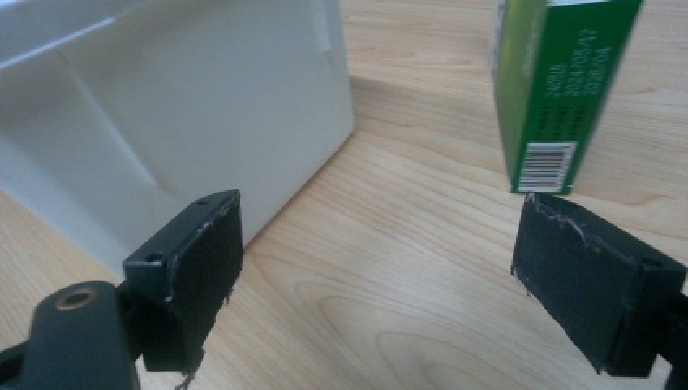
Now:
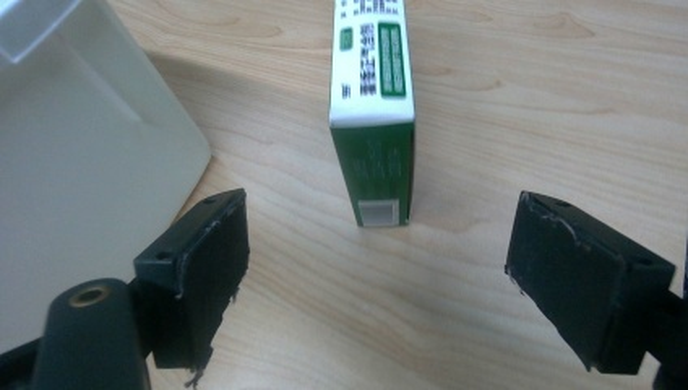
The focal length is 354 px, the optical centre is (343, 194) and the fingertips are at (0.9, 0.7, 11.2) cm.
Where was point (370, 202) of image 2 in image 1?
[542, 144]
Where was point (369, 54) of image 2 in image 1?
out of view
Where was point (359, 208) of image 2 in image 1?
[525, 157]
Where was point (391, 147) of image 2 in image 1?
[603, 44]
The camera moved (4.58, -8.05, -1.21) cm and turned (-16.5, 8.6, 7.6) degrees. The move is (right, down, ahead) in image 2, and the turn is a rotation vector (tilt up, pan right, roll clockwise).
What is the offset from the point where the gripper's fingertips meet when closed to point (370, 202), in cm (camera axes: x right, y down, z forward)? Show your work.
In image 1: (542, 144)
Lens distortion: small
Without the rotation = (542, 144) rotated by (16.5, -8.6, -7.6) degrees = (477, 16)
Parallax in y = 16 - 202 = -186 px
Pixels from centre = 16 - 194 = -178 px
Depth = (focal length * move down - pixels from centre * move ahead) / parallax = (354 * (-8.05) - (-178) * (-1.21)) / (-186) = (-2849.7 - 215.38) / (-186) = -3065.08 / (-186) = 16.5 cm
Right of the camera = (x - centre x) * depth / focal length = (370 - 343) * 16.5 / 354 = 1.3 cm
Down from the camera = (y - centre y) * depth / focal length = (202 - 194) * 16.5 / 354 = 0.4 cm
Offset = (right, down, depth) - fingertips = (1.3, 0.4, 16.5) - (0.9, 0.7, 11.2) = (0.4, -0.3, 5.3) cm
Would closing now pinch that exact spot? no
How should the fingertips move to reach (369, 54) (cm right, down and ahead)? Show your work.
In image 1: out of view, so can't triangulate
Depth by eye ≈ 12.3 cm
Right of the camera = (x - centre x) * depth / focal length = (369 - 343) * 12.3 / 354 = 0.9 cm
Down from the camera = (y - centre y) * depth / focal length = (54 - 194) * 12.3 / 354 = -4.9 cm
Offset = (right, down, depth) - fingertips = (0.9, -4.9, 12.3) - (0.9, 0.7, 11.2) = (0.0, -5.6, 1.1) cm
Would closing now pinch that exact spot? no
